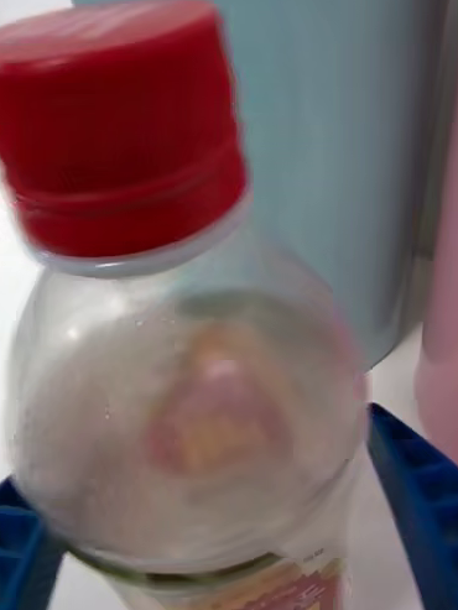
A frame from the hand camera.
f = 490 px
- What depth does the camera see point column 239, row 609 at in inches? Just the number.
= 4
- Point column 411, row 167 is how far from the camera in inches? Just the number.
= 8
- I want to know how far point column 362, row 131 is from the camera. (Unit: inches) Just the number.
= 7
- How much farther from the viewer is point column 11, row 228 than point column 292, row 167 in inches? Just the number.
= 11
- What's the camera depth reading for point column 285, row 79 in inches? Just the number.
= 6
